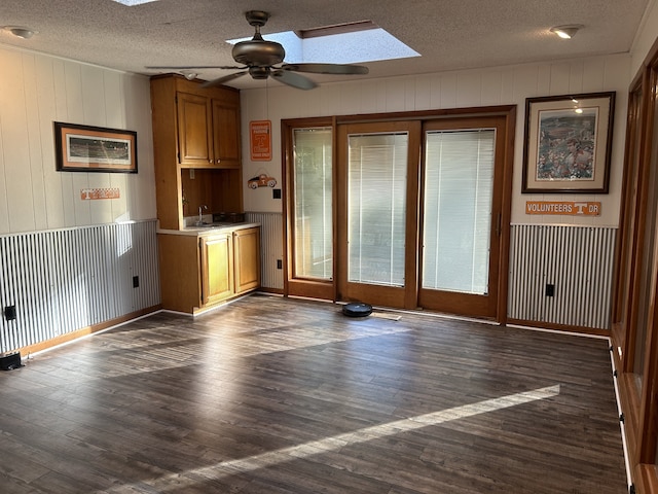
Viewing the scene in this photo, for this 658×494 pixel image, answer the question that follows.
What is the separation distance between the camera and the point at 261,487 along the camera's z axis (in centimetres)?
228

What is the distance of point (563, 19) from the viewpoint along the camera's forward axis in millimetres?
3105

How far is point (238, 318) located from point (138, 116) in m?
2.21

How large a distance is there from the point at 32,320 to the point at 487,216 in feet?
13.4

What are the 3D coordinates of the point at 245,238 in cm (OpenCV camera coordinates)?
(-96, -10, 560)

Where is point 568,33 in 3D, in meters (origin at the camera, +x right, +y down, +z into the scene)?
(1.64, -1.46, 3.36)

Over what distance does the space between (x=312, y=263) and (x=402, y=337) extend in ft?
5.57

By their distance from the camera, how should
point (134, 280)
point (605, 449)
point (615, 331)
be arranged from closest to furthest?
1. point (605, 449)
2. point (615, 331)
3. point (134, 280)

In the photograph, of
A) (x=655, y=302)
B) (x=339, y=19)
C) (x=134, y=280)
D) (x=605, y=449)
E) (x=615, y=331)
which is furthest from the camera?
(x=134, y=280)

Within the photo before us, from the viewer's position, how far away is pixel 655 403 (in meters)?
2.11

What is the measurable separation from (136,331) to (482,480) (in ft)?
11.0

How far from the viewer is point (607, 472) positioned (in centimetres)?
236

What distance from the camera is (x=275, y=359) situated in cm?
382

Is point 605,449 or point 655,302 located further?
point 605,449

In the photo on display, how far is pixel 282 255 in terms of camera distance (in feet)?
19.0

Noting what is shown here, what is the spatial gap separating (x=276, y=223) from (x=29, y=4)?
11.0 ft

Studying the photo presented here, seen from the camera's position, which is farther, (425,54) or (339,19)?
(425,54)

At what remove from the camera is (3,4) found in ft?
9.15

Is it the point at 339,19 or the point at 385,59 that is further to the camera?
the point at 385,59

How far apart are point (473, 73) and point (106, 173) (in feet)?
11.5

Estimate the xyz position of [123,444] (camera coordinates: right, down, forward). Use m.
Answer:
(-1.10, 1.06, 2.64)

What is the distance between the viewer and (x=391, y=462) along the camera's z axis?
2465 millimetres

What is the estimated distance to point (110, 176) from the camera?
4562 mm
